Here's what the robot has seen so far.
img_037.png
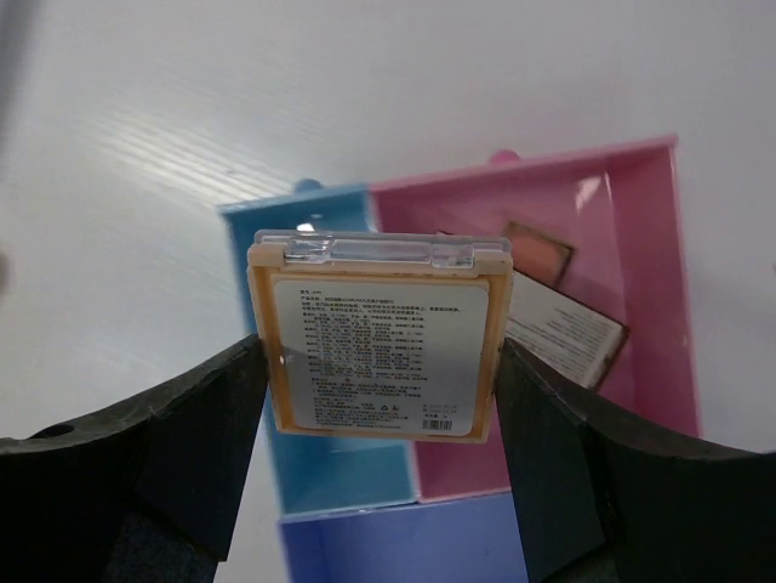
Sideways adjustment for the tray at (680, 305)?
0.147 m to the right
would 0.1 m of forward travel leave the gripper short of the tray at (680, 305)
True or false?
false
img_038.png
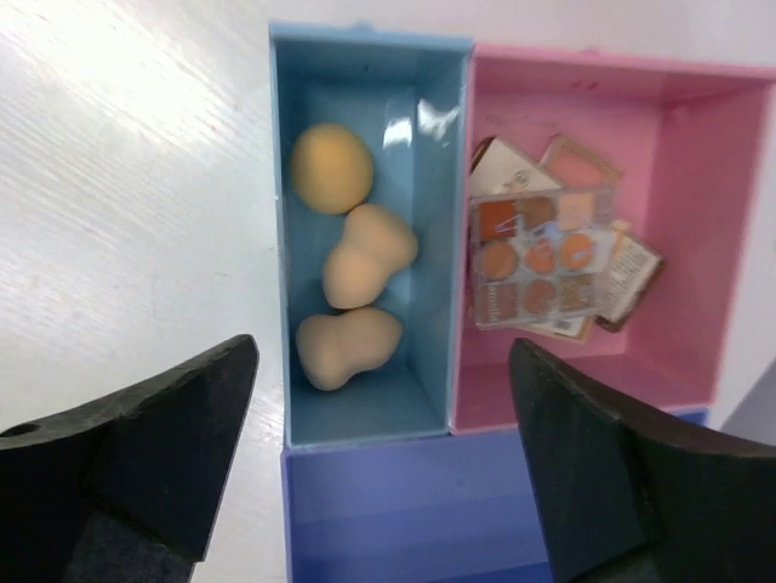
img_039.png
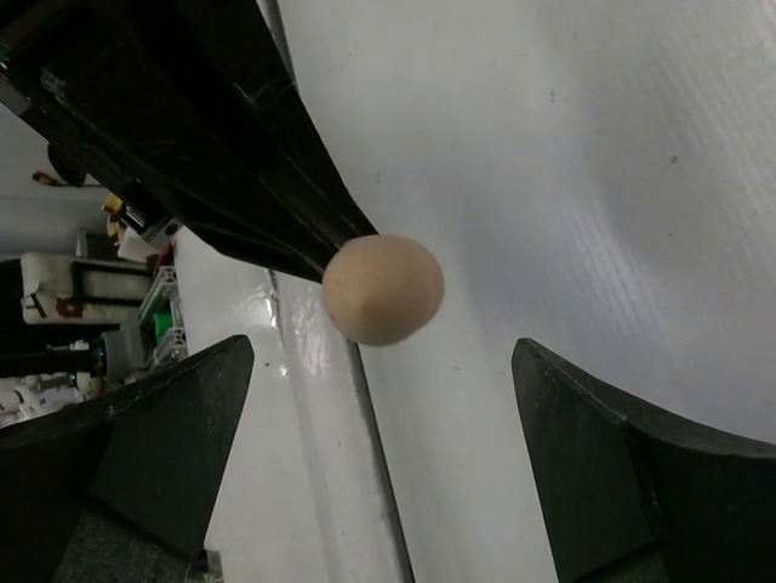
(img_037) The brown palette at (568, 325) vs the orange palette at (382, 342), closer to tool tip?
the orange palette
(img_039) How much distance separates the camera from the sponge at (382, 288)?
approximately 0.126 m
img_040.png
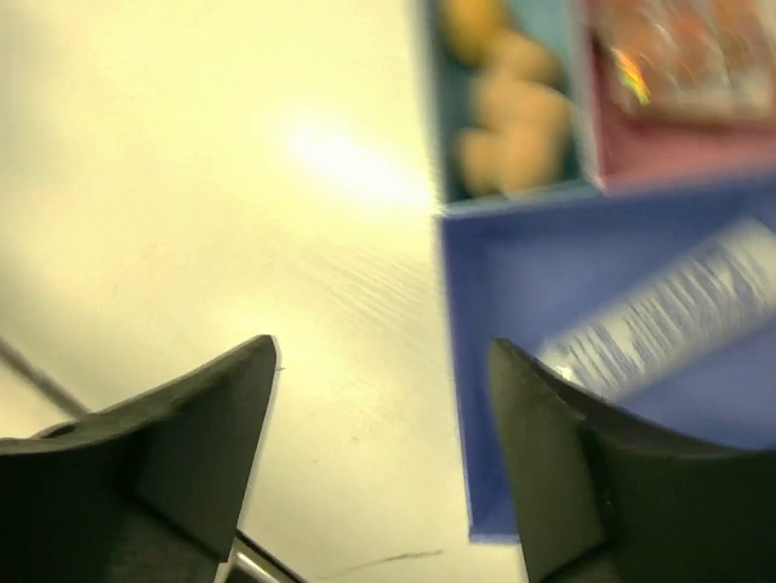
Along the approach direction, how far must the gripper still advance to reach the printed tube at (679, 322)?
approximately 0.057 m
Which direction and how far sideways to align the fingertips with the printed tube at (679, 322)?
0.145 m to the right
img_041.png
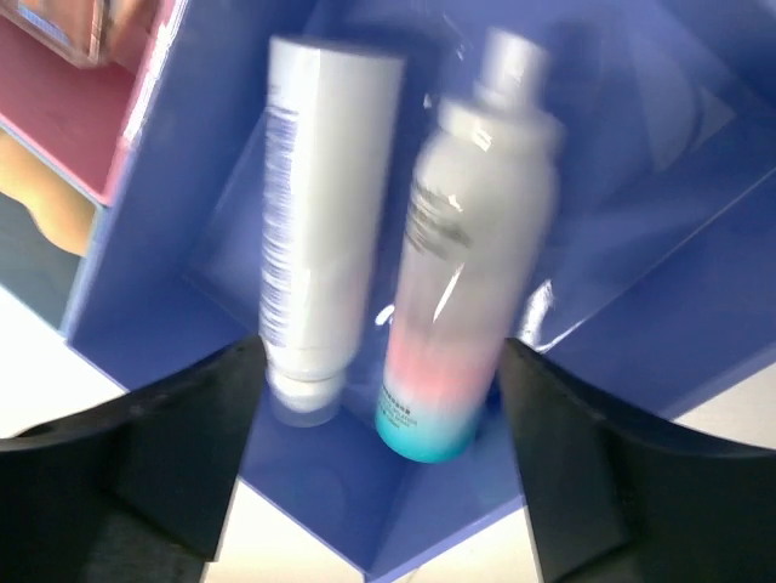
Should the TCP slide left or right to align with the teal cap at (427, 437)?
right
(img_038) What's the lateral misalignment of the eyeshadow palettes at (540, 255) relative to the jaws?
0.075 m to the right
